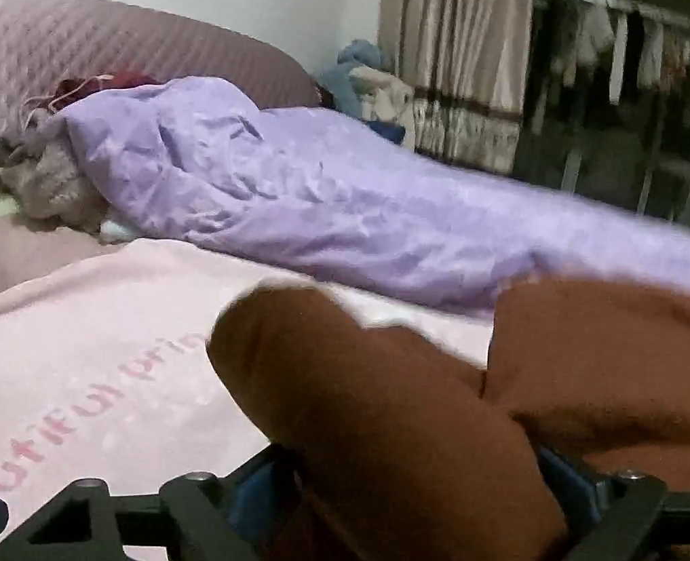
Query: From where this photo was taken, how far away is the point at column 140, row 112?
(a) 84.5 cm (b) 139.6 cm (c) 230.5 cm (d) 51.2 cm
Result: (a)
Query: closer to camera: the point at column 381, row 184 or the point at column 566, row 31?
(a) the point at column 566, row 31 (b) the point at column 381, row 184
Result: (b)
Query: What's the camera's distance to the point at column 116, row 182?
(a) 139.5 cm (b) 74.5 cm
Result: (b)
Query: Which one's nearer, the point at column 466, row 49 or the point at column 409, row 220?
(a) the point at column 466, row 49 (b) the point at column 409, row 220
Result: (b)
